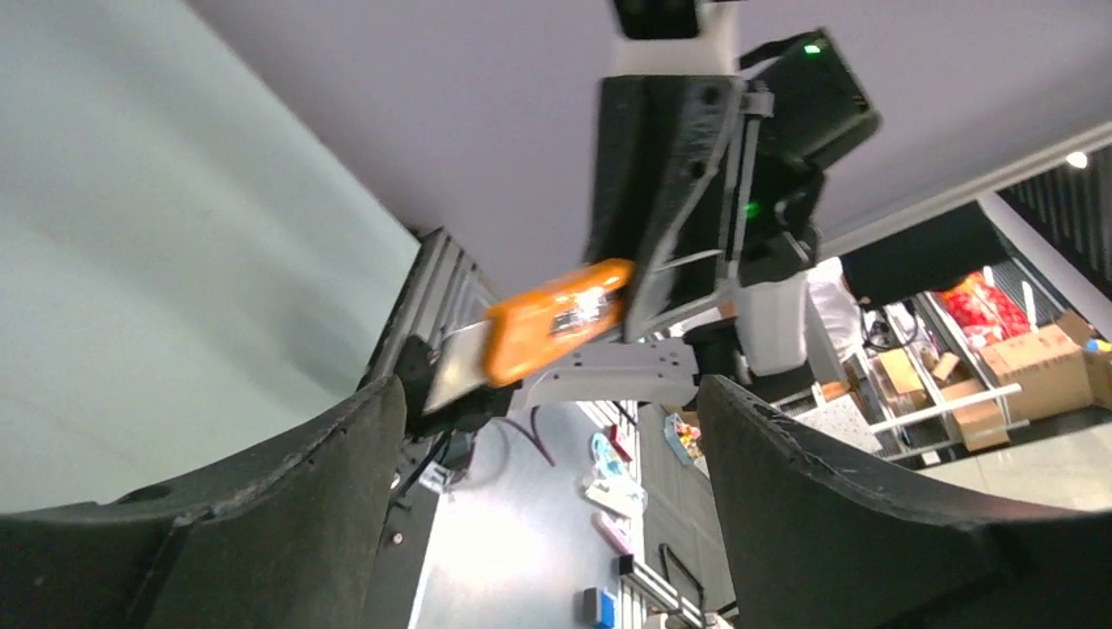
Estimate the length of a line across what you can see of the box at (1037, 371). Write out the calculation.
True size ~ 52.0 cm
Endpoints: (1025, 335), (1053, 414)
Size in pixels = sqrt((1053 - 1025)**2 + (414 - 335)**2) = 84 px
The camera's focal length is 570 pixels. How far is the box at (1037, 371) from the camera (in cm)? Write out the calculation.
Depth = focal length * true size / size in pixels = 570 * 52.0 / 84 = 352.9 cm
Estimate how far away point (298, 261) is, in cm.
58.3
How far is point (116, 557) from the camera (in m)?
0.051
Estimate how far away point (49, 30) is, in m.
0.457
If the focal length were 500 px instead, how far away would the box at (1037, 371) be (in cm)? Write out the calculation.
Depth = focal length * true size / size in pixels = 500 * 52.0 / 84 = 309.5 cm
